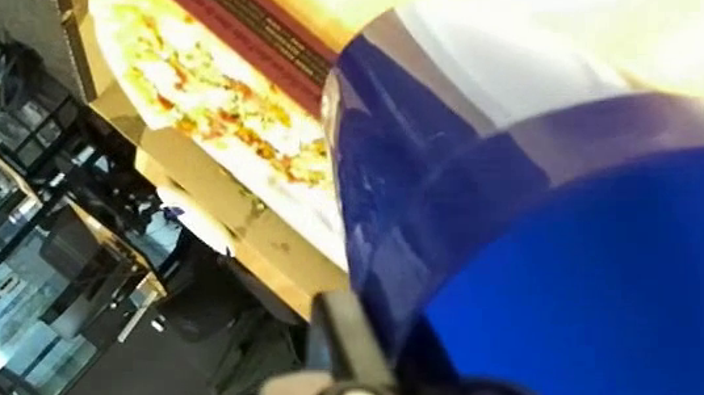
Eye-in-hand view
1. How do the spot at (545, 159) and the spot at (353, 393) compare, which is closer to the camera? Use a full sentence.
Comparing how far the spot at (545, 159) and the spot at (353, 393) are from the camera, the nearer is the spot at (353, 393).
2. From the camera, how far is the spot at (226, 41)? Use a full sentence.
The spot at (226, 41) lies at roughly 0.595m from the camera.
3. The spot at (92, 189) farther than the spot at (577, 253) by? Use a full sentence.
The difference in camera distance, the spot at (92, 189) minus the spot at (577, 253), is 5.132m.
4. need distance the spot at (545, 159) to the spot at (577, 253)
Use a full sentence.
The actual distance between the spot at (545, 159) and the spot at (577, 253) is close to 0.068m.
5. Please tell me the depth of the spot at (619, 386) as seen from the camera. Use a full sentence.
From the lens, the spot at (619, 386) is about 0.210m away.
